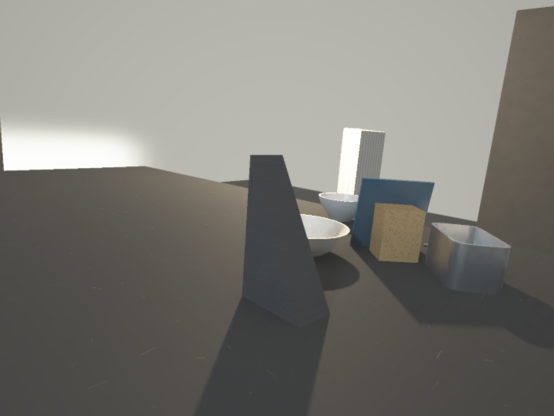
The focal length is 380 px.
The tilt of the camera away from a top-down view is 78 degrees.
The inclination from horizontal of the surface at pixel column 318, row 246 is 56 degrees.
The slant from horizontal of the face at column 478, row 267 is 90 degrees.
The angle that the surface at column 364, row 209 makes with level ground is 79 degrees.
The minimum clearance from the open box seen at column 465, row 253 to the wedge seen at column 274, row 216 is 19.9 cm.
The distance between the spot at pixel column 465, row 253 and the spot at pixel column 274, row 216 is 27.0 cm.
